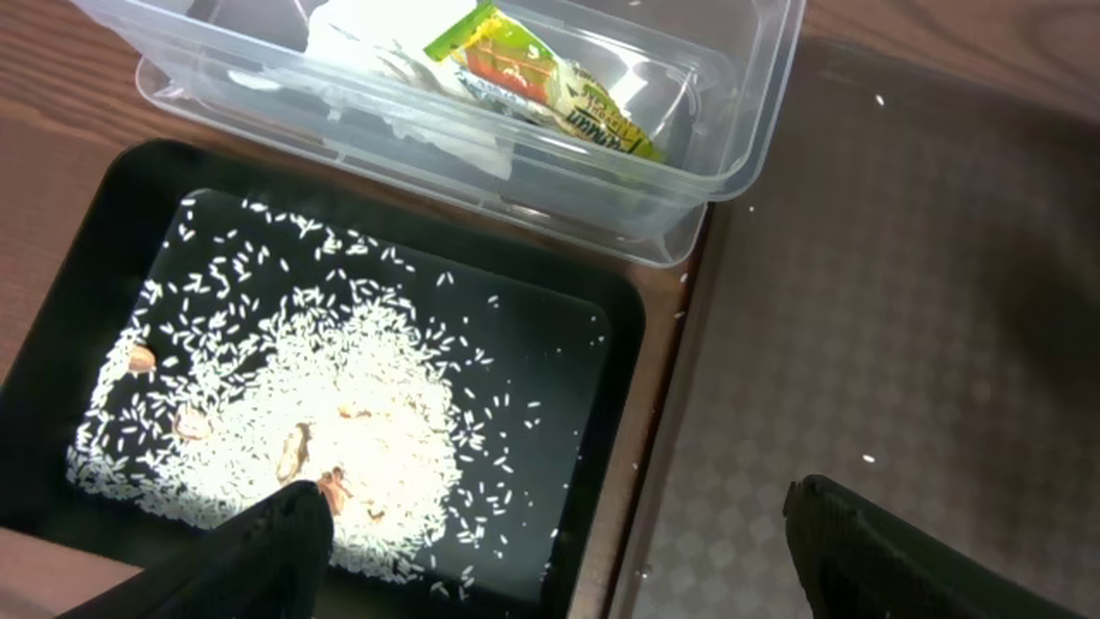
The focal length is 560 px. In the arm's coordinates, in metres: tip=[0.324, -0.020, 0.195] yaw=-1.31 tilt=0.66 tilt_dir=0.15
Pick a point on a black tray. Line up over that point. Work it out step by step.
Black tray: pixel (568, 303)
Where the gripper would land: (520, 451)
Gap right in the picture ≈ 0.025 m
Gap up in the picture ≈ 0.079 m
Picture right, in the arm's axes = (cos(yaw), sin(yaw)) = (cos(-1.31), sin(-1.31)) = (0.258, -0.966)
Picture up, in the arm's axes = (-sin(yaw), cos(yaw)) = (0.966, 0.258)
Move = gap right * picture right + gap up * picture up = 0.025 * (0.258, -0.966) + 0.079 * (0.966, 0.258) = (0.083, -0.004) m
New position = tip + move = (0.324, -0.020) + (0.083, -0.004) = (0.407, -0.024) m
Length of the move = sqrt(0.083^2 + (-0.004)^2) = 0.083 m
Lined up to begin with (within 0.02 m)? 0.083 >= 0.02, so no
